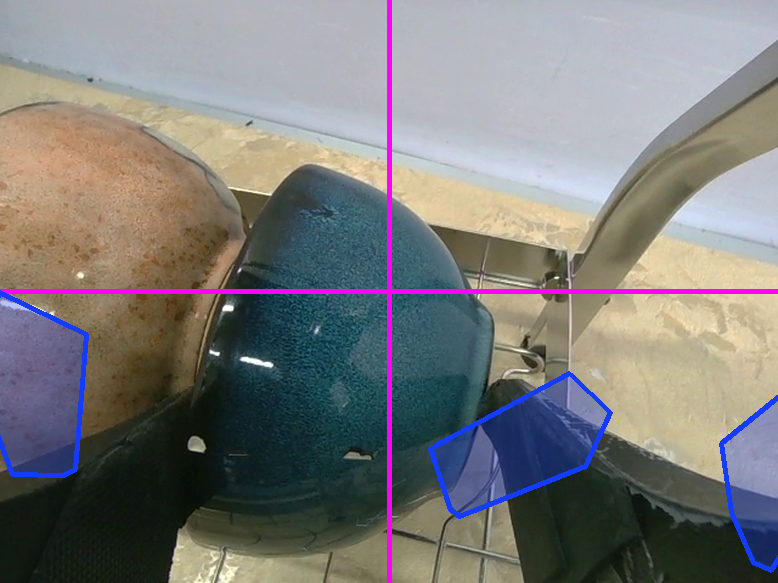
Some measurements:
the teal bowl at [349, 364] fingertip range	4.1 cm
